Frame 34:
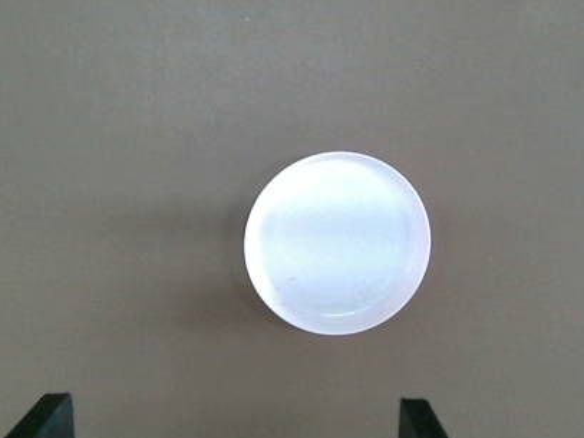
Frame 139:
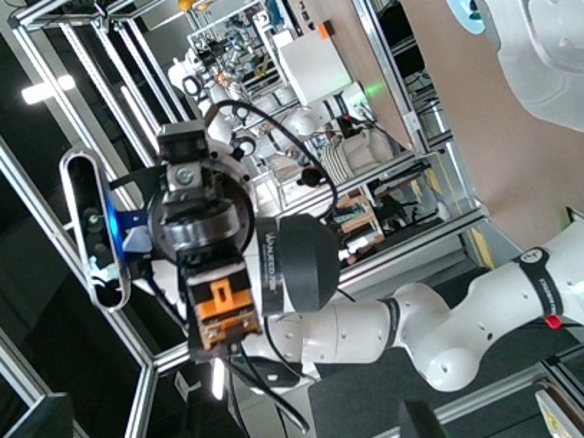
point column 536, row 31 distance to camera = 55 centimeters
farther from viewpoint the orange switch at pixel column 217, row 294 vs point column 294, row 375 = Point column 294, row 375
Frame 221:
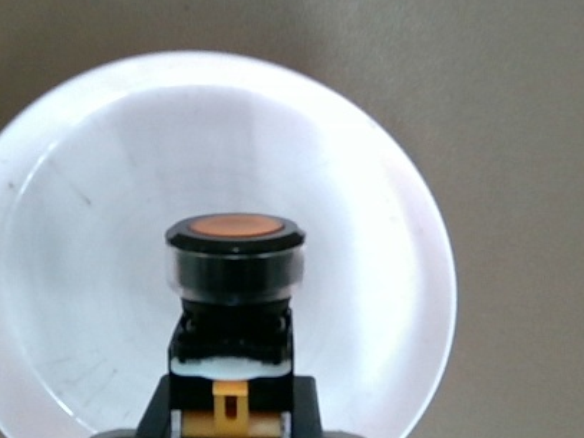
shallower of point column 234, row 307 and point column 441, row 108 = Point column 234, row 307
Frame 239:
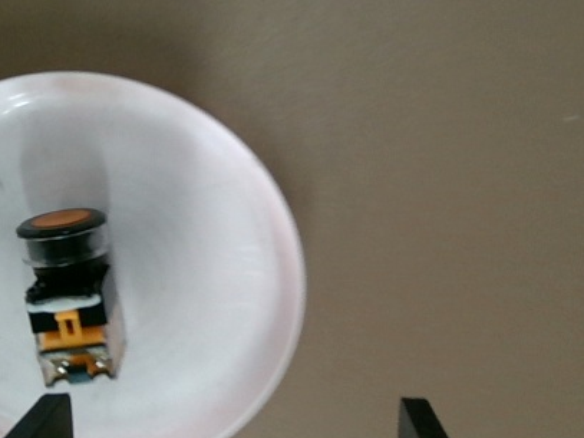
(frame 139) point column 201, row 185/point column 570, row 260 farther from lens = Point column 570, row 260
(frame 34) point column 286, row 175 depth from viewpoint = 54 centimeters
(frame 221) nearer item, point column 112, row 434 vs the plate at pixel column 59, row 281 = Point column 112, row 434
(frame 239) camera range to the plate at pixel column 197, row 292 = 25 centimeters
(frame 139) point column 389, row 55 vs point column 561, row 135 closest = Point column 561, row 135
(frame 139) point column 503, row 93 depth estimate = 113 centimeters
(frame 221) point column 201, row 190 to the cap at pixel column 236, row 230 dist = 7 centimeters
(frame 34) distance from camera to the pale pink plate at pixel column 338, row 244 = 56 centimeters
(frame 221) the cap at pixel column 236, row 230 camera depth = 14 centimeters
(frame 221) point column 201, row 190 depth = 20 centimeters
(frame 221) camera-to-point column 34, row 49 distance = 19 centimeters
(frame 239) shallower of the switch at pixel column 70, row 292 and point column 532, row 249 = The switch at pixel column 70, row 292
